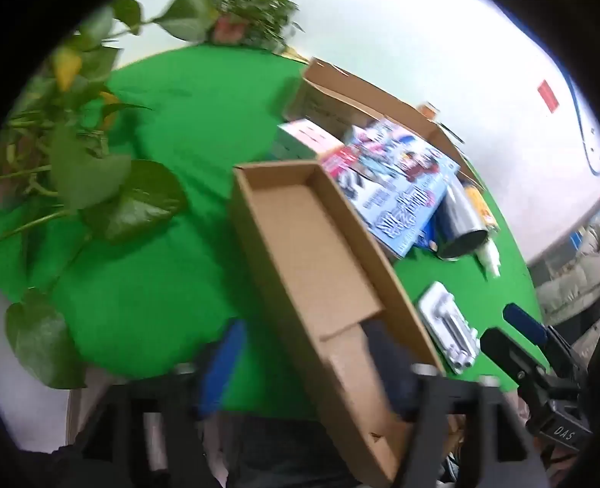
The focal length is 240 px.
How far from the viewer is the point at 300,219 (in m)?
0.194

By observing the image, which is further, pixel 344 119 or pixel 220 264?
pixel 344 119

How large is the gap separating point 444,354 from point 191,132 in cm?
42.7

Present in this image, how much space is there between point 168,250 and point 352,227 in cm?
15.9

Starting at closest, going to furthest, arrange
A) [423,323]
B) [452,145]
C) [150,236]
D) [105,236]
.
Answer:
[105,236] < [150,236] < [423,323] < [452,145]

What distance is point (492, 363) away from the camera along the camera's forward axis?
22.6 centimetres

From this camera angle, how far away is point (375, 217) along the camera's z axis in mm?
222

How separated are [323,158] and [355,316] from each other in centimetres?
17.1

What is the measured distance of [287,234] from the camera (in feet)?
0.599

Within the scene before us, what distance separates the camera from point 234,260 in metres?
0.199

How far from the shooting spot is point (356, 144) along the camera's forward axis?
27.3 centimetres

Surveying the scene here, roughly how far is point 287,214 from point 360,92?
0.570 meters

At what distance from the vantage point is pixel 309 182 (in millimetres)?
218

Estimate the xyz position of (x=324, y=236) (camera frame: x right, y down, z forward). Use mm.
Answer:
(20, -6, 192)

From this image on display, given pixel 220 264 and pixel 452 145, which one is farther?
pixel 452 145

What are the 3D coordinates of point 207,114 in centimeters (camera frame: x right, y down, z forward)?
(-14.5, -20.6, 31.1)

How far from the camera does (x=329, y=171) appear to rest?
248 mm

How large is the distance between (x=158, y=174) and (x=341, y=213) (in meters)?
0.153

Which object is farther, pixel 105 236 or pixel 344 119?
pixel 344 119

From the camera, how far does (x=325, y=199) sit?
20.8 centimetres

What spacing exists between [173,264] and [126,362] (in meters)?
0.092

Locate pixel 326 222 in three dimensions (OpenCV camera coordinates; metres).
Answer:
(0.022, -0.019, 0.200)

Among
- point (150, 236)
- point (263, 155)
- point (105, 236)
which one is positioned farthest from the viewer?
point (263, 155)
